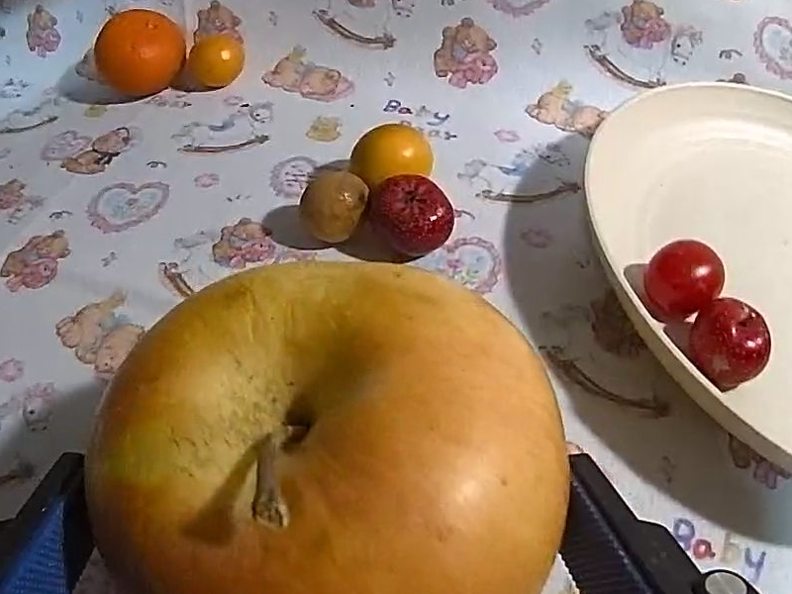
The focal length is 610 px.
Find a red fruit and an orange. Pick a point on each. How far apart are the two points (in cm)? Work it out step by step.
Red fruit: pixel (412, 214), depth ≈ 19.4 cm
Orange: pixel (140, 50), depth ≈ 28.1 cm
Offset in the image plane ≈ 15.6 cm
Depth offset = 28.1 − 19.4 = 8.7 cm
Total distance = √(offset in the image plane² + depth offset²) = √(15.6² + 8.7²) = 17.9 cm
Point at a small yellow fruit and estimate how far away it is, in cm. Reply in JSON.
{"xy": [216, 60], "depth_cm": 28.7}
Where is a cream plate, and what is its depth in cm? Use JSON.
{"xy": [773, 179], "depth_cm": 20.1}
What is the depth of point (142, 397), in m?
0.088
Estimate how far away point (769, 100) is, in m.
0.213
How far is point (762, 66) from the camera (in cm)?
21.2
